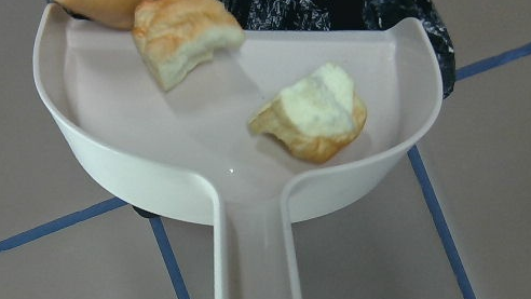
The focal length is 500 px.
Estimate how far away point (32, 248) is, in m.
0.453
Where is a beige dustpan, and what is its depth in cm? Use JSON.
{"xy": [202, 157], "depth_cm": 26.3}
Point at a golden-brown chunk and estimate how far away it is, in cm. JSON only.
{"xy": [185, 32], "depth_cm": 27.0}
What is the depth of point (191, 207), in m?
0.207
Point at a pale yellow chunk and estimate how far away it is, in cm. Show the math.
Location: (315, 114)
Edge pixels: (282, 143), (354, 87)
Apparent size = √((354 - 282)² + (143 - 87)²) = 91 px
True size ≈ 5.0 cm
Distance from the camera = focal length × true size / apparent size = 500 × 5.0 / 91 = 27.5 cm
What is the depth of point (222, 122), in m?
0.271
